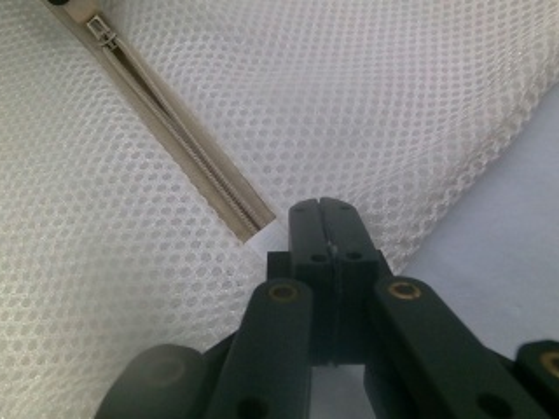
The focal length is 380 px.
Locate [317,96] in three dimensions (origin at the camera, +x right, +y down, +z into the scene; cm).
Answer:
(1.2, -3.5, 11.8)

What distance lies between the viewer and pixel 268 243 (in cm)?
9.6

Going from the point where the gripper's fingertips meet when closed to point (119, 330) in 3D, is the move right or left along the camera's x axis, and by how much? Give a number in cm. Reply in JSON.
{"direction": "left", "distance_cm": 4.9}

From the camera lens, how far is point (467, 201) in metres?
0.118

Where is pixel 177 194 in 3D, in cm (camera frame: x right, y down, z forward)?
(-2.7, -0.4, 10.1)

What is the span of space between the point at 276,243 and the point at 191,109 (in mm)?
53

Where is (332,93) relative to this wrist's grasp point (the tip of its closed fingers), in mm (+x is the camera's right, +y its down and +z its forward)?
(6, -43, 6)

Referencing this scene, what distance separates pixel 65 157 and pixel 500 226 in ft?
0.435

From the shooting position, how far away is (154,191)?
10.2 centimetres

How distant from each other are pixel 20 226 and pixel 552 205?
0.156m

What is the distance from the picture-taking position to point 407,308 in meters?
0.062

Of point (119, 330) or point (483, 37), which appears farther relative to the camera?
point (483, 37)

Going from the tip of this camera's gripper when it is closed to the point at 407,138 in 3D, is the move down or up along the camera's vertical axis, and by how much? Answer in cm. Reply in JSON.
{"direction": "up", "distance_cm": 2.6}

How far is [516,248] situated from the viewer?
11.2cm

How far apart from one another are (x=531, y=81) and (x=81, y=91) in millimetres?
140

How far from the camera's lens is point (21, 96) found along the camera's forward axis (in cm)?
13.1

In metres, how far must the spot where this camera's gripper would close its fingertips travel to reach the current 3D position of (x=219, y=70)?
0.062

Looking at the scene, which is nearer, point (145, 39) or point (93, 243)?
point (93, 243)

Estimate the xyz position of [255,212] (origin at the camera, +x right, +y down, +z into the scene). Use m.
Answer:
(-0.006, 0.001, 0.100)

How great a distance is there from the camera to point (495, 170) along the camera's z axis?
12.0 cm

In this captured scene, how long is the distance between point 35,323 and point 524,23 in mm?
173

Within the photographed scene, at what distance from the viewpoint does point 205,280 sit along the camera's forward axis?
0.305 feet

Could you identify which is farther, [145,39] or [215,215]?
[145,39]

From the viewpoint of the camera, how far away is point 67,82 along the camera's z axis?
12.9 cm

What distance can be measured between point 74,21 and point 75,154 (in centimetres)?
6.3
